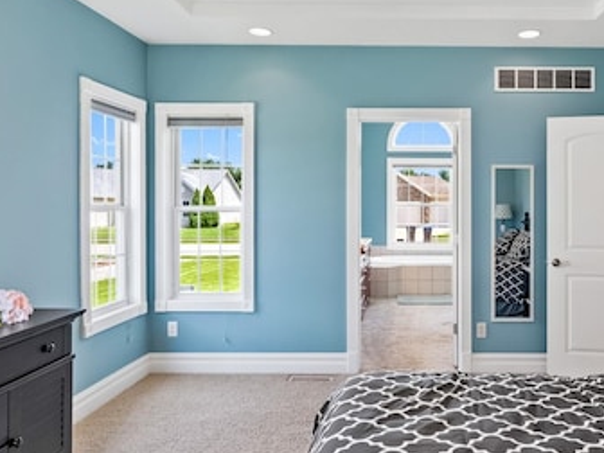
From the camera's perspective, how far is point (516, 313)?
3857mm

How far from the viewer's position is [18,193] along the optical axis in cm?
313

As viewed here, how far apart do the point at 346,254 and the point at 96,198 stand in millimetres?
1763

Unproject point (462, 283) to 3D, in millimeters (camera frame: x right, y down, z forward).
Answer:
(1256, 440, 3876)

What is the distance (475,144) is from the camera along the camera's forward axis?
12.6 feet

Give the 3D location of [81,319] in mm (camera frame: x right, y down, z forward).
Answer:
(-1321, 575, 3619)

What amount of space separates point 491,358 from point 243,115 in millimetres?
2701

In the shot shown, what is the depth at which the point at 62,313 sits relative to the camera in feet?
9.24

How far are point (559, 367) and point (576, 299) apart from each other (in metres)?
0.52

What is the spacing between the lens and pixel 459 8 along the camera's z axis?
3274 millimetres

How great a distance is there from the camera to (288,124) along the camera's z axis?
414 centimetres

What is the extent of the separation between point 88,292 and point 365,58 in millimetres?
2523

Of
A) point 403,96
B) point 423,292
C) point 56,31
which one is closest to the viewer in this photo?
point 56,31

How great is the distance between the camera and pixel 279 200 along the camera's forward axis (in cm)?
418

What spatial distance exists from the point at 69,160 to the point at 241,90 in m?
1.32

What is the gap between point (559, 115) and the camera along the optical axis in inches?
146

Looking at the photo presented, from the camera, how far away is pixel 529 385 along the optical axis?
5.71 ft

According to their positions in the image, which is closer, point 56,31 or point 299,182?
point 56,31

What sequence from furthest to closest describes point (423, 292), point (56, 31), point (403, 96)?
point (423, 292) > point (403, 96) > point (56, 31)

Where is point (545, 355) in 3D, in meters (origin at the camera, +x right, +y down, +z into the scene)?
(1.89, 1.01, 3.77)

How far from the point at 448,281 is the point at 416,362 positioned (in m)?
2.85

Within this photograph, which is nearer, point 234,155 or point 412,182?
point 234,155

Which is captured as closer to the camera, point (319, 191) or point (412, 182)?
point (319, 191)
